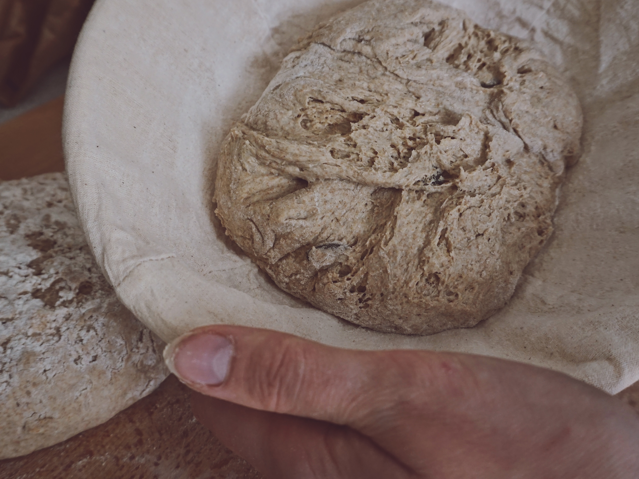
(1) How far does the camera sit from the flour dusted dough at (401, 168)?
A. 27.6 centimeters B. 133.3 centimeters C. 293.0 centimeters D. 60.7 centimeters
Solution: A.
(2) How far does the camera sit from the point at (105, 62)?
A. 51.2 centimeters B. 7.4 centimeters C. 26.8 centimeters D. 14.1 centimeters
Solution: C.
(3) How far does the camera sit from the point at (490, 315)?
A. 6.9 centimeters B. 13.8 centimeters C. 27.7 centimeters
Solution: C.
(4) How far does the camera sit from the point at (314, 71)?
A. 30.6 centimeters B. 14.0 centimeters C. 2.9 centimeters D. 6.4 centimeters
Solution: A.
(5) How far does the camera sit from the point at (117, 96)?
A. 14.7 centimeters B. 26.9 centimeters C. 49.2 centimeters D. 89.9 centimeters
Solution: B.
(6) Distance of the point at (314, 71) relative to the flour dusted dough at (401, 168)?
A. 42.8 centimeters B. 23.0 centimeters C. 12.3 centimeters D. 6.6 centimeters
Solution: D.
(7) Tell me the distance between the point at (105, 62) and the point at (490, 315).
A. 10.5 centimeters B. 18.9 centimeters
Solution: B.
